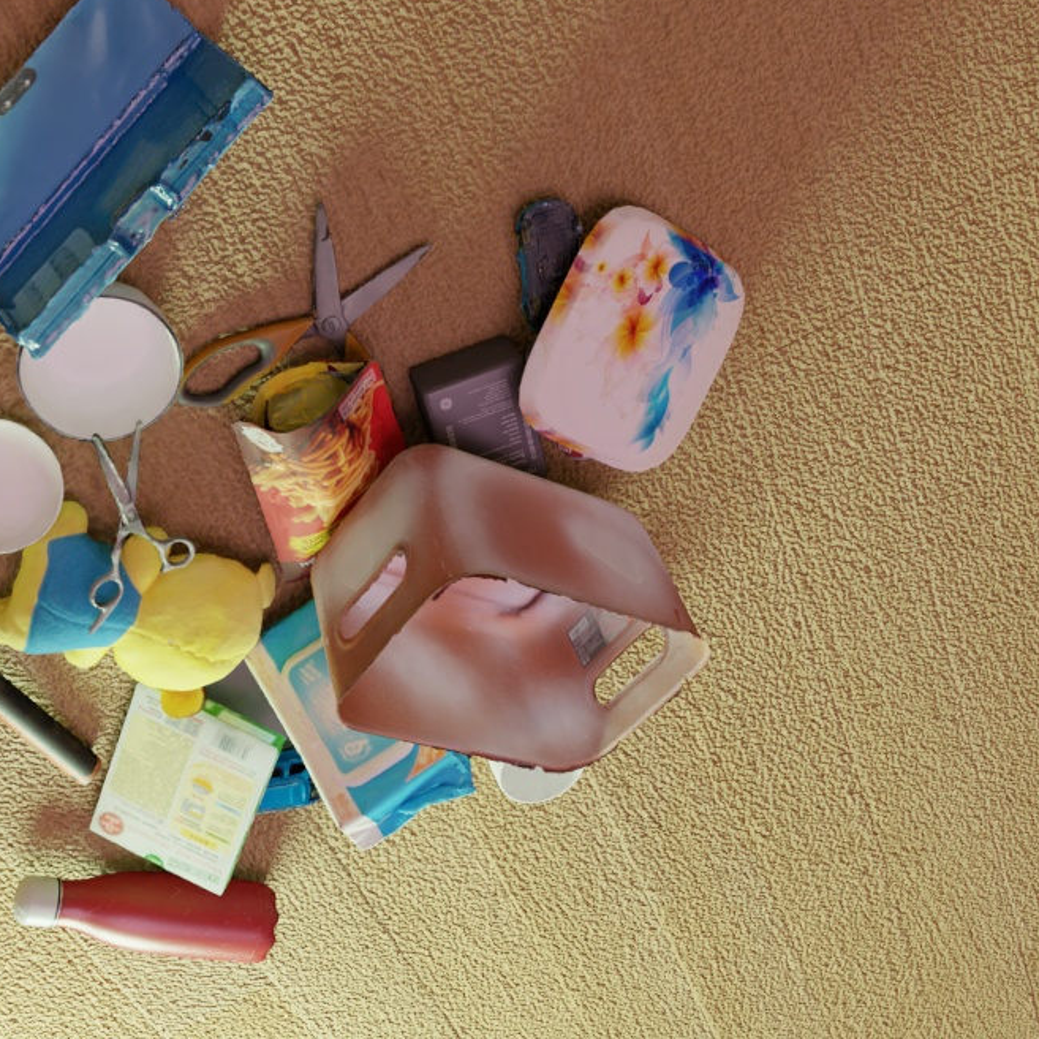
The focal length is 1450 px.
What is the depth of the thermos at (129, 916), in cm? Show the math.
Edges: (13, 898), (276, 925)
True size across the view ≈ 23.9 cm
Size in pixels = √((276 − 13)² + (925 − 898)²) = 264 px
Depth = focal length × true size / size in pixels = 1450 × 23.9 / 264 = 131.3 cm
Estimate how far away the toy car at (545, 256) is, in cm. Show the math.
Edges: (530, 200), (538, 330)
True size across the view ≈ 9.9 cm
Size in pixels = √((538 − 530)² + (330 − 200)²) = 130 px
Depth = focal length × true size / size in pixels = 1450 × 9.9 / 130 = 110.4 cm
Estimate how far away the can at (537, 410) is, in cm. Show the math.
Edges: (530, 351), (575, 458)
True size across the view ≈ 9.2 cm
Size in pixels = √((575 − 530)² + (458 − 351)²) = 116 px
Depth = focal length × true size / size in pixels = 1450 × 9.2 / 116 = 115.0 cm
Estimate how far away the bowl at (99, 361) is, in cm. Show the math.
Edges: (37, 417), (166, 320)
True size across the view ≈ 11.4 cm
Size in pixels = √((166 − 37)² + (417 − 320)²) = 161 px
Depth = focal length × true size / size in pixels = 1450 × 11.4 / 161 = 102.7 cm
